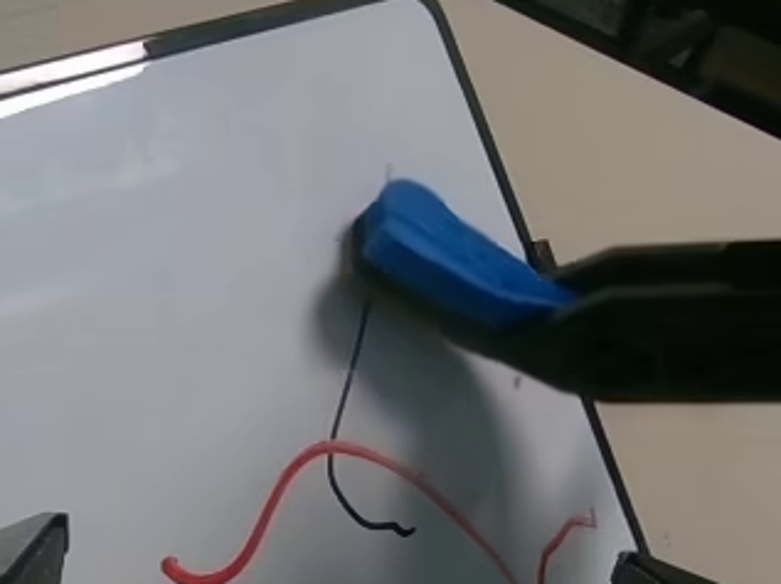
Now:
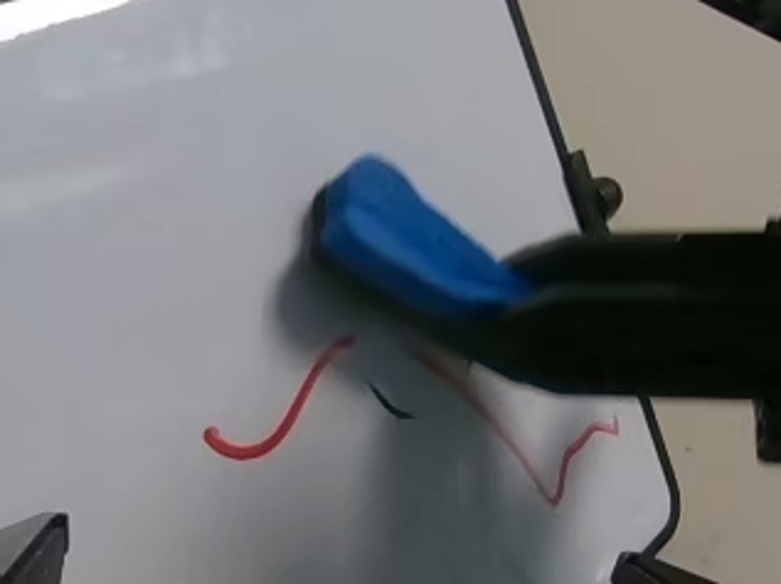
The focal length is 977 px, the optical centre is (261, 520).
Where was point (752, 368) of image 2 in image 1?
moved
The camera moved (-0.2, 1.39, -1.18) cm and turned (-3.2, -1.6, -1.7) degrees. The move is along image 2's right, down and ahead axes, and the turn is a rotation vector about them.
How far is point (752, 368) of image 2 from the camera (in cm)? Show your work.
In image 1: it moved, so can't triangulate
Depth by eye ≈ 21.0 cm
